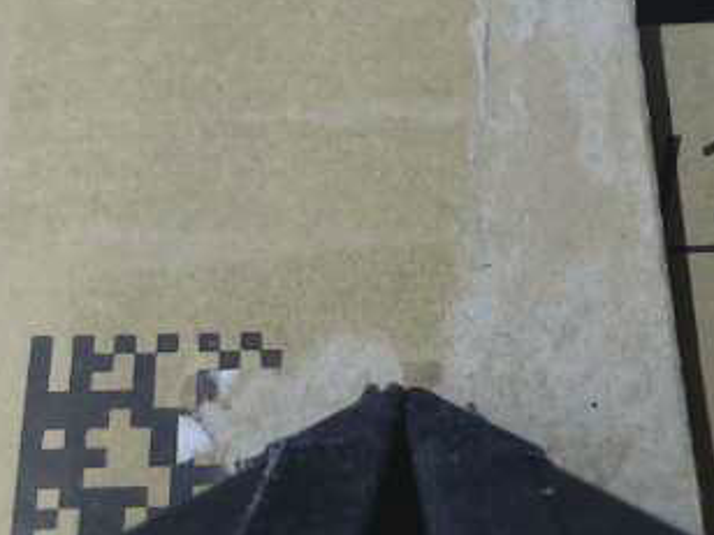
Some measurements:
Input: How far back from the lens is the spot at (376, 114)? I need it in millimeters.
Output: About 189 millimeters from the camera.
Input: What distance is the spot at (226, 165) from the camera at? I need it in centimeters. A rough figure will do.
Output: Its depth is about 18 centimeters.
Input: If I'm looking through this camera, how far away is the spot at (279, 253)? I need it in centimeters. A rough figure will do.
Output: Around 18 centimeters.
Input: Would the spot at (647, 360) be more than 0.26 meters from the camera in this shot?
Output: No.
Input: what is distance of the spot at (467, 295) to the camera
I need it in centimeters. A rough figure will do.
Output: Somewhere near 18 centimeters.
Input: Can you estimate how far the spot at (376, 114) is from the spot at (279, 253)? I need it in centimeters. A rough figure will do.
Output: About 2 centimeters apart.
